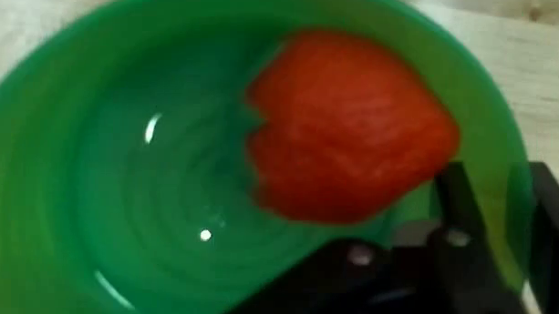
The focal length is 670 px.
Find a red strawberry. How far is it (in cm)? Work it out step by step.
Pixel: (347, 126)
Opposite edges: (255, 191), (410, 67)
Span in pixels = √((410 - 255)² + (191 - 67)²) = 198 px
Physical span ≈ 4.4 cm
Depth = focal length × physical span / span in pixels = 670 × 4.4 / 198 = 14.9 cm
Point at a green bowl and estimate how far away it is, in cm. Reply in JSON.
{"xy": [11, 286], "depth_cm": 14.5}
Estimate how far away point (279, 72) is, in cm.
14.8
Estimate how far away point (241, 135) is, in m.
0.17
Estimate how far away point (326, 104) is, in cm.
14.2
